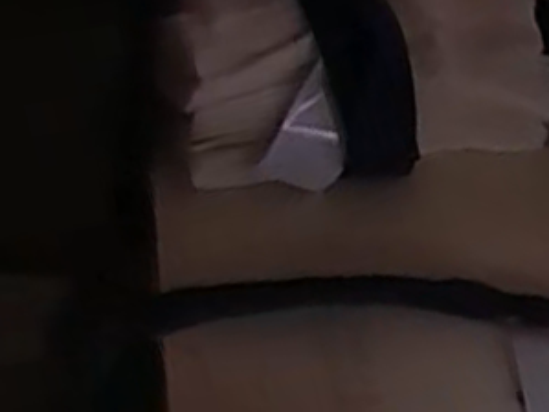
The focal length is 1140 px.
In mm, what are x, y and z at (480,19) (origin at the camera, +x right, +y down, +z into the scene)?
(96, -87, 529)

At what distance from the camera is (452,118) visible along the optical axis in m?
0.56

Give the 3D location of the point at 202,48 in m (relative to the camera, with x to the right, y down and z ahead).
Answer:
(-0.032, -0.070, 0.518)

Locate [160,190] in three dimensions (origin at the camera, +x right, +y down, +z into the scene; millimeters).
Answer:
(-53, -7, 538)

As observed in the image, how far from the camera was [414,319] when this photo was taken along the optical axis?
483mm

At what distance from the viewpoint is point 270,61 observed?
1.686 feet

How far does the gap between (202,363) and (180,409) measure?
21mm

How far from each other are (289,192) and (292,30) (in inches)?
3.00

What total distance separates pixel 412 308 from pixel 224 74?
13.0 centimetres

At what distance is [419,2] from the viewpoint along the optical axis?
1.730ft

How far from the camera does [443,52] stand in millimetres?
529

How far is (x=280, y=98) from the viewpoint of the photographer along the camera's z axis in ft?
1.70

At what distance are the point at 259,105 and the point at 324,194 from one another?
0.06m

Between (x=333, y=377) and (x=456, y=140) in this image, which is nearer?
(x=333, y=377)

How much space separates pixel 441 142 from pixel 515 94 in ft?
0.14

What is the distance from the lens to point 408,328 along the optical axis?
480 millimetres

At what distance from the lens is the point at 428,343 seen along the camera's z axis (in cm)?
47.6

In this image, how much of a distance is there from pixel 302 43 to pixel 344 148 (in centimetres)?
5.7

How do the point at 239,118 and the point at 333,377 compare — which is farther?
the point at 239,118

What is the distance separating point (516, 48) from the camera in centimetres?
53.1
